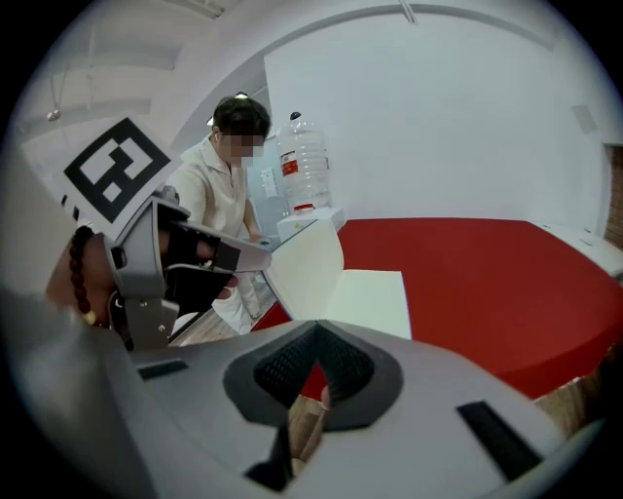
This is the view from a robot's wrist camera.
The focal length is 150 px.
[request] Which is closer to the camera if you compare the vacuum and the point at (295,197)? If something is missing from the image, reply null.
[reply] null
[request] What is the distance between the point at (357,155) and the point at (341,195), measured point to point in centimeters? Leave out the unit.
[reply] 24.8
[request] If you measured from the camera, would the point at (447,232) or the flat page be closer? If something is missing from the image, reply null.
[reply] flat page
